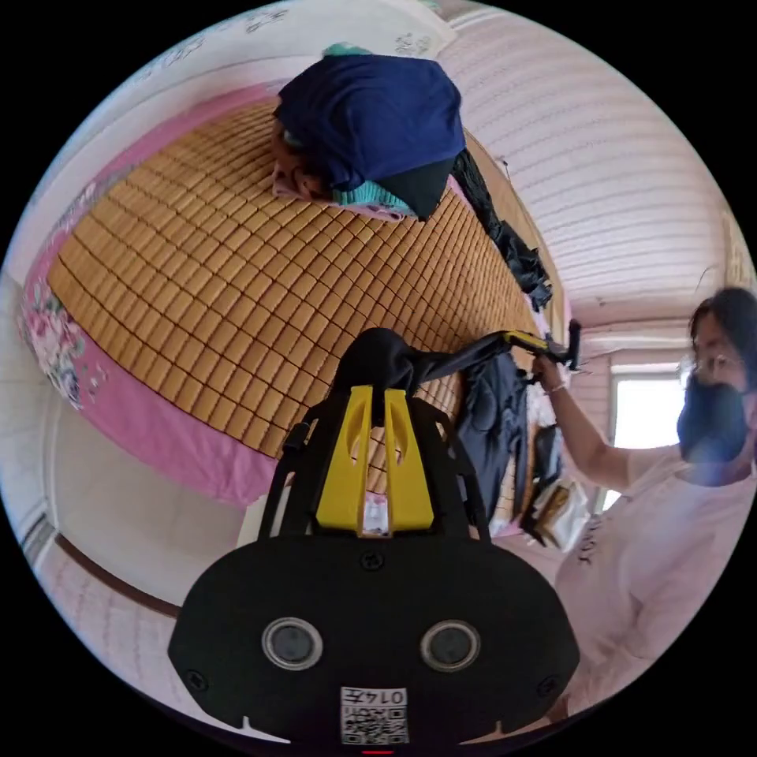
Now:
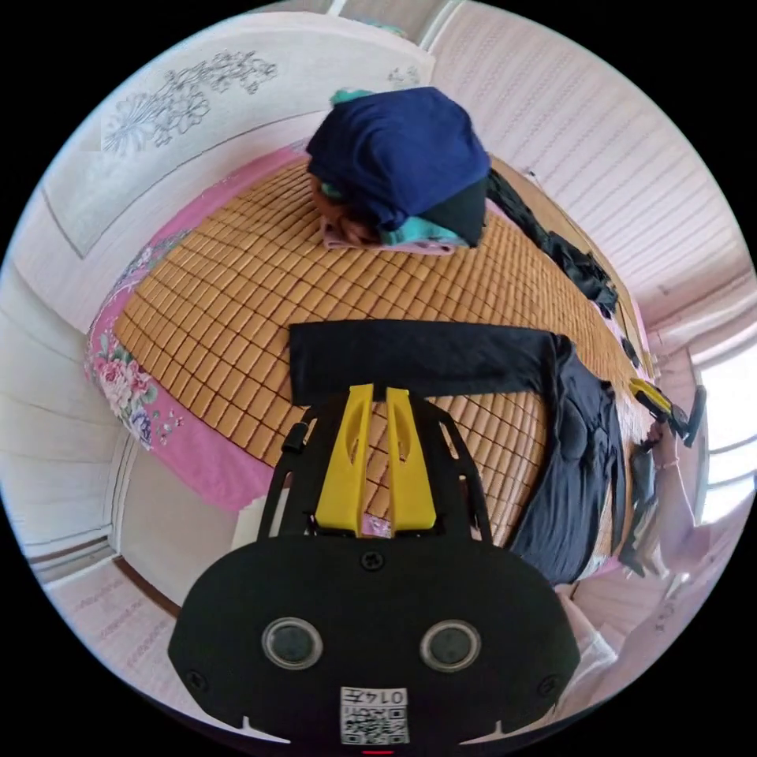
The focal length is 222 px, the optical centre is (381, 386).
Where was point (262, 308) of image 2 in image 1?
[197, 252]
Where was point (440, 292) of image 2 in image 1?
[379, 258]
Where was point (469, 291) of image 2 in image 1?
[408, 261]
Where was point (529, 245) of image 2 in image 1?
[478, 229]
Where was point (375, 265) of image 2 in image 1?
[320, 220]
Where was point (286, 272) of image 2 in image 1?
[227, 216]
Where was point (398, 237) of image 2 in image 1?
[350, 198]
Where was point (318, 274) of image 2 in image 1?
[260, 222]
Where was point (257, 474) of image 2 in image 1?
[184, 429]
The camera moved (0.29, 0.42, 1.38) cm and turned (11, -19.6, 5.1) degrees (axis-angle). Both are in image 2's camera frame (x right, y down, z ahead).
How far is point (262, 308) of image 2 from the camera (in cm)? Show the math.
In image 1: (197, 252)
Lens distortion: too large to triangulate
Depth ~ 27.7 cm
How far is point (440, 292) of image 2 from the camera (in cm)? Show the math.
In image 1: (379, 258)
Lens distortion: too large to triangulate
Depth ~ 36.1 cm
